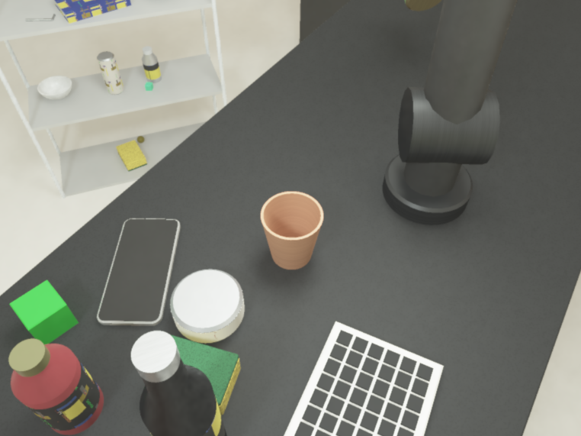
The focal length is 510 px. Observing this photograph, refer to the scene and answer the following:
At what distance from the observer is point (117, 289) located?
633 millimetres

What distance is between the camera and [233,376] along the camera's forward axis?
550 mm

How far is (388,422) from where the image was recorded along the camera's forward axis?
0.524 meters

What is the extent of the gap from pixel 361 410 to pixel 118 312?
30.5cm

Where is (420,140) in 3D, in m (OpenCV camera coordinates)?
(0.157, -0.093, 0.609)

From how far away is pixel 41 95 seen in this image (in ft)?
5.502

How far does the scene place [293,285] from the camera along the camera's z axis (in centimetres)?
64.6

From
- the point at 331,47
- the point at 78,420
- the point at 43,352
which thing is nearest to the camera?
the point at 43,352

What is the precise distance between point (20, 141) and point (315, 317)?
181.0 cm

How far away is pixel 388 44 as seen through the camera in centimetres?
99.5

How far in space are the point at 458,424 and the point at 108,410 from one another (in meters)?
0.375

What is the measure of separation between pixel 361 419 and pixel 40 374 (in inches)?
12.32

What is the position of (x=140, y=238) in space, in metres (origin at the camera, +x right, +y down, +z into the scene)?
(-0.201, 0.028, 0.682)

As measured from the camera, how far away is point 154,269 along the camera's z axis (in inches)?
25.62

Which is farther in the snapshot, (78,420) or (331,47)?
(331,47)

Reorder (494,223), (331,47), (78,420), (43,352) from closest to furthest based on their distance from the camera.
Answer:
(43,352)
(78,420)
(494,223)
(331,47)

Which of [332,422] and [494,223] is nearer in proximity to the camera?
[332,422]

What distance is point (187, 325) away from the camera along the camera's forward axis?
0.573m

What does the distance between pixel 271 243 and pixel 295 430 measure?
215 mm

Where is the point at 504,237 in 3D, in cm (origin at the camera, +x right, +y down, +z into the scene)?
(29.6, 2.6, 69.7)

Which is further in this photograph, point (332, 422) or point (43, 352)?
point (332, 422)

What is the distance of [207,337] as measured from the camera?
580mm

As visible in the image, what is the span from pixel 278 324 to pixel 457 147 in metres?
0.304
